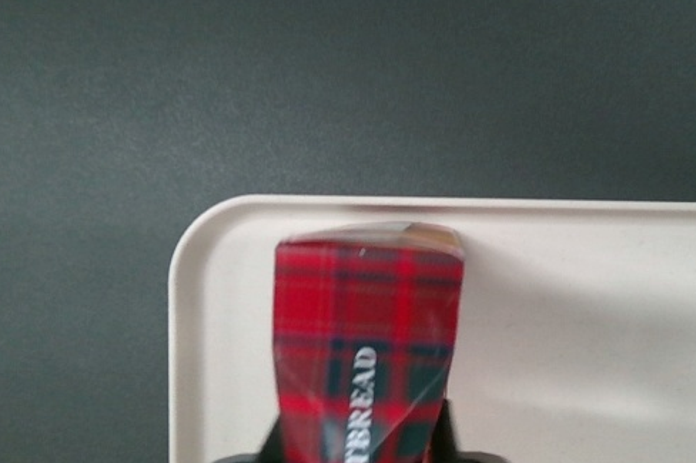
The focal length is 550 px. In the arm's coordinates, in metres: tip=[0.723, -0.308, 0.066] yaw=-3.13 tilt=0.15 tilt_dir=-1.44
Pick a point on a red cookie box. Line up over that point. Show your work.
Red cookie box: pixel (367, 381)
Spot straight below the gripper: (360, 420)
Error right in the image ≈ 0.005 m
Error up in the image ≈ 0.025 m
Image right, in the arm's axes = (cos(yaw), sin(yaw)) = (cos(-3.13), sin(-3.13)) = (-1.000, -0.012)
Image up, in the arm's axes = (-sin(yaw), cos(yaw)) = (0.012, -1.000)
Move = error right × image right + error up × image up = 0.005 × (-1.000, -0.012) + 0.025 × (0.012, -1.000) = (-0.005, -0.025) m
New position = tip + move = (0.723, -0.308) + (-0.005, -0.025) = (0.718, -0.333) m
Distance to move = √((-0.005)² + (-0.025)²) = 0.025 m
Lined up before moving (within 0.02 m)? 0.025 ≥ 0.02, so no
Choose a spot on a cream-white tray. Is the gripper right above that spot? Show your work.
Cream-white tray: pixel (626, 351)
Spot straight below the gripper: (360, 420)
Error right in the image ≈ 0.101 m
Error up in the image ≈ 0.008 m
Image right, in the arm's axes = (cos(yaw), sin(yaw)) = (cos(-3.13), sin(-3.13)) = (-1.000, -0.012)
Image up, in the arm's axes = (-sin(yaw), cos(yaw)) = (0.012, -1.000)
Move = error right × image right + error up × image up = 0.101 × (-1.000, -0.012) + 0.008 × (0.012, -1.000) = (-0.101, -0.009) m
New position = tip + move = (0.723, -0.308) + (-0.101, -0.009) = (0.622, -0.317) m
Distance to move = √((-0.101)² + (-0.009)²) = 0.101 m
Lined up (within 0.02 m)? 0.101 ≥ 0.02, so no
